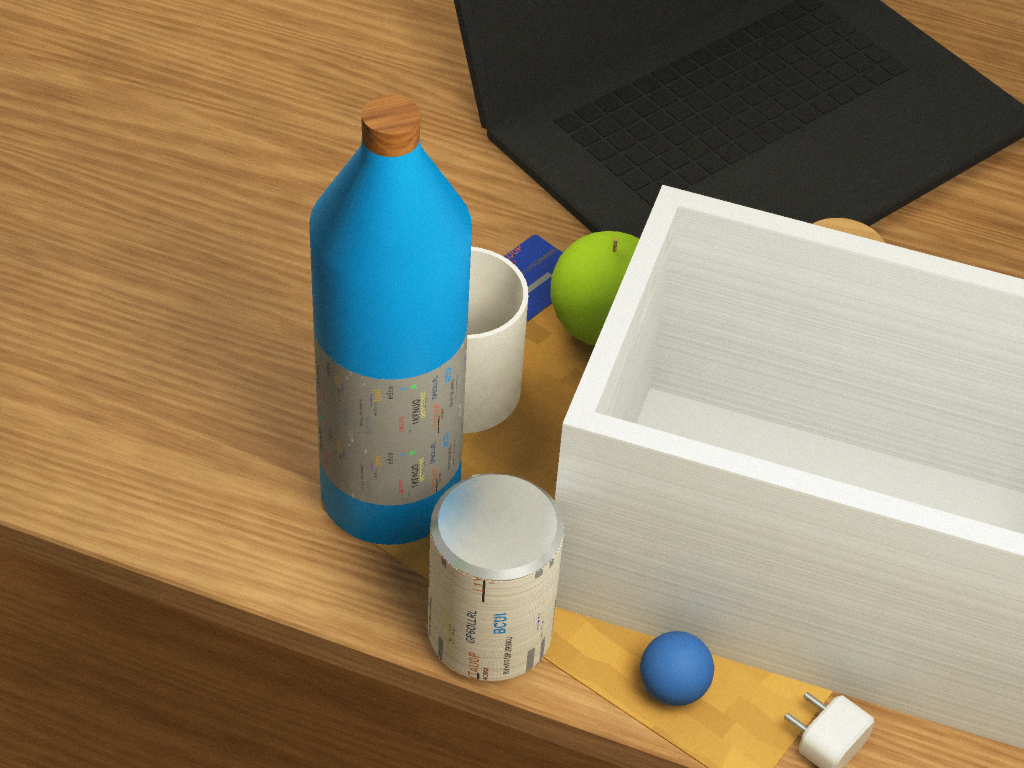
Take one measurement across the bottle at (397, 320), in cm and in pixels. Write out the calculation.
Real span ≈ 8.5 cm
Opposite edges: (313, 320), (467, 320)
Span in pixels = 467 − 313 = 154 px
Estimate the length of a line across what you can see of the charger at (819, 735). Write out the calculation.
Real span ≈ 4.0 cm
Opposite edges: (805, 755), (846, 699)
Span in pixels = √((846 − 805)² + (755 − 699)²) = 69 px
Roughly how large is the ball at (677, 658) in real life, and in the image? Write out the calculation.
Real span ≈ 4.2 cm
Opposite edges: (677, 631), (677, 705)
Span in pixels = 705 − 631 = 74 px
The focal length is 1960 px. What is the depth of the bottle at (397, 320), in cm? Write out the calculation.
Distance from the camera = focal length × real span / span in pixels = 1960 × 8.5 / 154 = 108.2 cm
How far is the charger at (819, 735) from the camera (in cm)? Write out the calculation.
Distance from the camera = focal length × real span / span in pixels = 1960 × 4.0 / 69 = 113.6 cm
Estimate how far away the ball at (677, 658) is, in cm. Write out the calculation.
Distance from the camera = focal length × real span / span in pixels = 1960 × 4.2 / 74 = 111.2 cm
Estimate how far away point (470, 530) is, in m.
1.078
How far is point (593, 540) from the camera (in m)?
1.120
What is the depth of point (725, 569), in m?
1.099
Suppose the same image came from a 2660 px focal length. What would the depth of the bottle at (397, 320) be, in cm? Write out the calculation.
Distance from the camera = focal length × real span / span in pixels = 2660 × 8.5 / 154 = 146.8 cm
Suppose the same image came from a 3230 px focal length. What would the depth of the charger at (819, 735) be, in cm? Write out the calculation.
Distance from the camera = focal length × real span / span in pixels = 3230 × 4.0 / 69 = 187.2 cm
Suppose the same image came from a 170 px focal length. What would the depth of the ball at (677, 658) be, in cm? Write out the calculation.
Distance from the camera = focal length × real span / span in pixels = 170 × 4.2 / 74 = 9.6 cm
